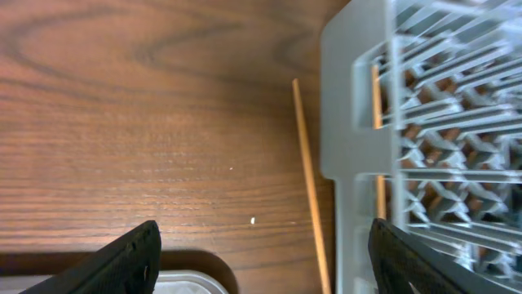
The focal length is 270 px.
Question: So if I just push forward from here, do I pass within 2 cm of the wooden chopstick at <299, 113>?
(a) Yes (b) No
Answer: b

Question: Forward distance along the approach axis, fingertips to the wooden chopstick at <299, 113>?
(a) 43.7 cm (b) 28.6 cm (c) 18.8 cm (d) 12.3 cm
Answer: c

